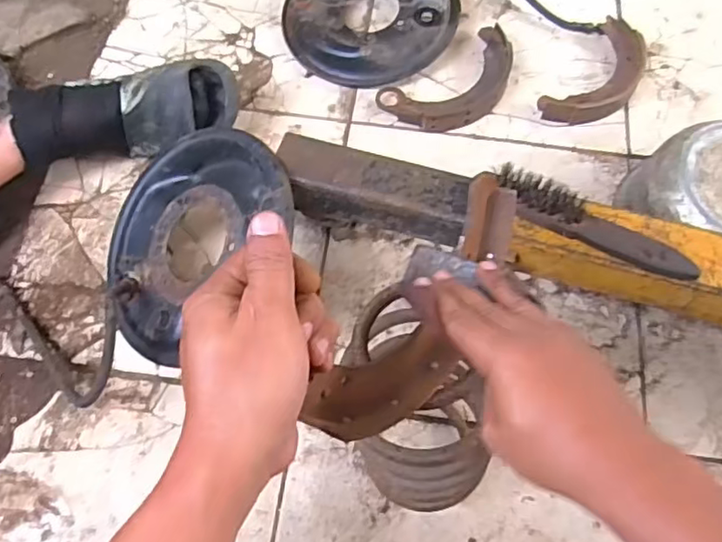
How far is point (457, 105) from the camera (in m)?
0.913
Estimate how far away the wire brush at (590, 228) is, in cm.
62.6
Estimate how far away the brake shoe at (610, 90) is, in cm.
93.7
